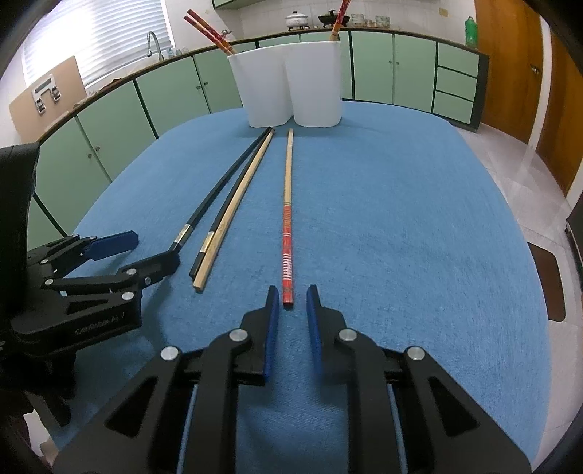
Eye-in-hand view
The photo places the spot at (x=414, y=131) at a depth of 26.0 cm.
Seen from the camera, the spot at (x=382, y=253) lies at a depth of 14.6 cm.
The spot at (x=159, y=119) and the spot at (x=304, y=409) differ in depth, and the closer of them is the spot at (x=304, y=409).
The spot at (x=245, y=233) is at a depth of 17.5 cm.
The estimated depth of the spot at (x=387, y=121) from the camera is 28.3 cm.
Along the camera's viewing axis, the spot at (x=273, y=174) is 22.3 cm out.
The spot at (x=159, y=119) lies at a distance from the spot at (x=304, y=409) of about 161.8 cm.
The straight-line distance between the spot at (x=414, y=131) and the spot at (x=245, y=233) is 27.5 cm.
